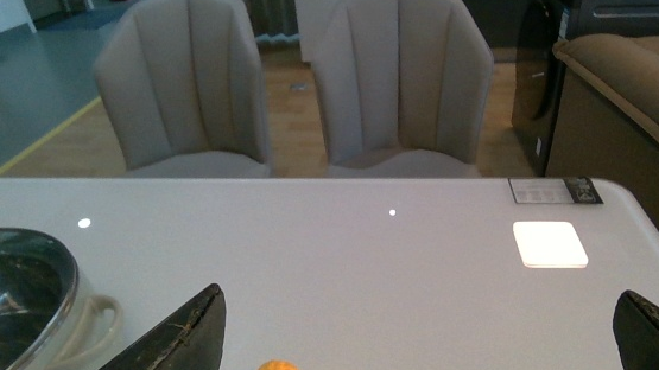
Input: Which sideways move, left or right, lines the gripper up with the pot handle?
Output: left
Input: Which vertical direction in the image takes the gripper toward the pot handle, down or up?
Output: down
